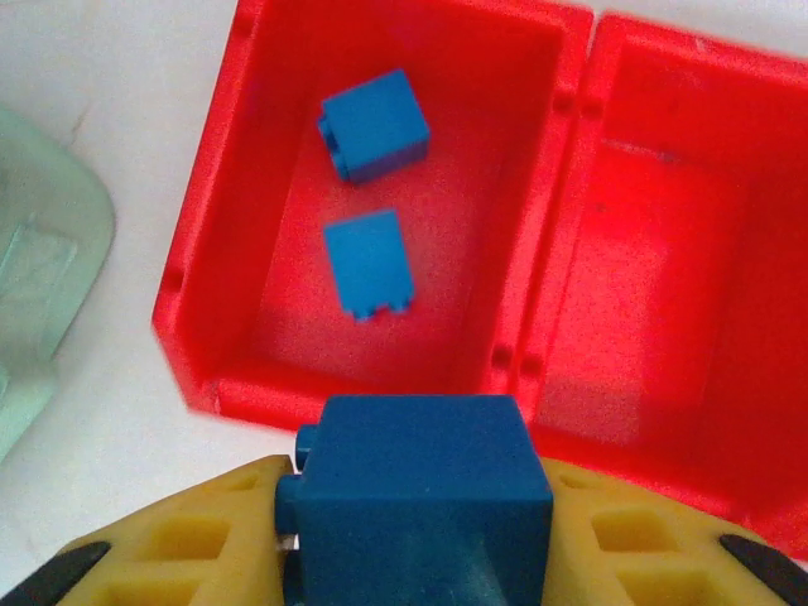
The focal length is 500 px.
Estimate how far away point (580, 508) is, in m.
0.071
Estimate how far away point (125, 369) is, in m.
0.243
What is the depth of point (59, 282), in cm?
21.2
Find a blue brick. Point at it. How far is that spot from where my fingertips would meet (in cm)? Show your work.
Where the fingertips would meet: at (412, 486), depth ≈ 9.4 cm
Blue brick: at (423, 493), depth ≈ 7.4 cm
Ahead = object depth − fingertip depth = 7.4 − 9.4 = -2.0 cm
Right of the fingertips ≈ 0.1 cm
Down from the fingertips ≈ -0.6 cm
Distance = √(ahead² + right² + down²) = √((-2.0)² + 0.1² + (-0.6)²) = 2.1 cm
